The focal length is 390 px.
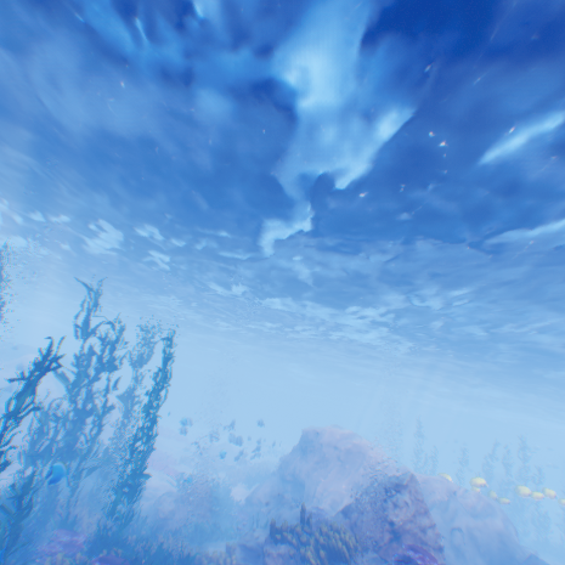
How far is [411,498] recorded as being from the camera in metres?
10.5

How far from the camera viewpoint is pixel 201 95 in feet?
33.6

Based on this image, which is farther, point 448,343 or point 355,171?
point 448,343

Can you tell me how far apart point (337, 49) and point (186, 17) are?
3089 millimetres

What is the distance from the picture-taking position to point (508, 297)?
665 inches

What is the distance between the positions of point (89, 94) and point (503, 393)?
43157mm

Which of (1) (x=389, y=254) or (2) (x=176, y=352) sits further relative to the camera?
(2) (x=176, y=352)

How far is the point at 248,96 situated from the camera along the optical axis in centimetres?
988

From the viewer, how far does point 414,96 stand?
28.3ft

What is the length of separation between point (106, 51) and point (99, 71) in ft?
2.65

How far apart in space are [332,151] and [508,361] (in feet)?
78.1

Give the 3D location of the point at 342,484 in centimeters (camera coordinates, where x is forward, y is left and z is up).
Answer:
(1824, -296, -996)

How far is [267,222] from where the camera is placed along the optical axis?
1582 cm

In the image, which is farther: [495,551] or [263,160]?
[495,551]

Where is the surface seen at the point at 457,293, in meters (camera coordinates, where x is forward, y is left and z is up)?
(17.83, -8.22, -0.56)

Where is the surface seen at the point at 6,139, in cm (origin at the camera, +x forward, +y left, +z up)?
(1467, 968, 497)

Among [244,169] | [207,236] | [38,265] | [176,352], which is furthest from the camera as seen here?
[176,352]

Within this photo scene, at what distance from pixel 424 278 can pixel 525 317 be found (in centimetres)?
614

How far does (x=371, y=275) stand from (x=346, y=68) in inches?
434

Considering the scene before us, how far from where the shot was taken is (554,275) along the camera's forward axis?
14.1m

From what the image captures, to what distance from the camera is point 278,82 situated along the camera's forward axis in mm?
9231

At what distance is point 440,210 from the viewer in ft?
40.1

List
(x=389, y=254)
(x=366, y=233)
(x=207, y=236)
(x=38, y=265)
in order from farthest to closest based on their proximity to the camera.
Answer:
(x=38, y=265), (x=207, y=236), (x=389, y=254), (x=366, y=233)
